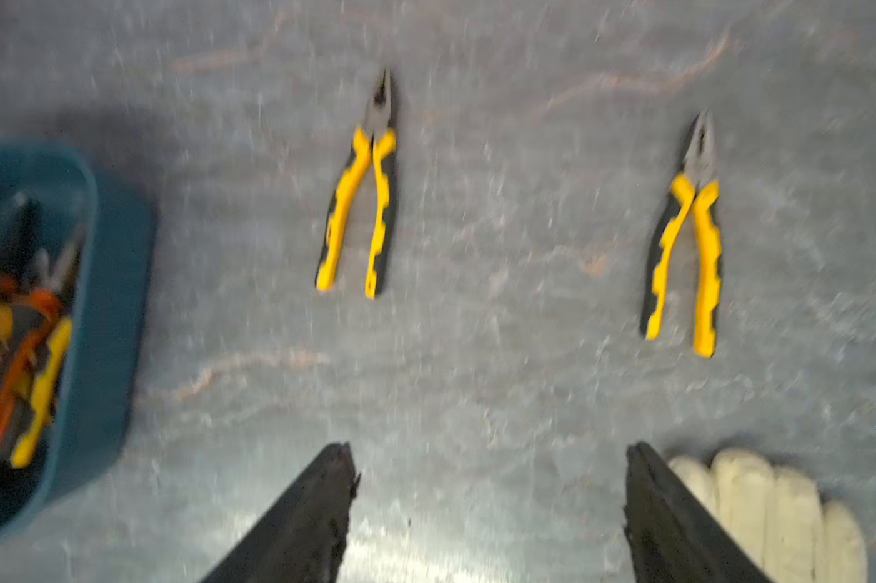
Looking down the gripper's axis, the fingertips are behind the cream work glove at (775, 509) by 0.114 m.
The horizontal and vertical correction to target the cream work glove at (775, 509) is 0.195 m to the right and 0.194 m down.
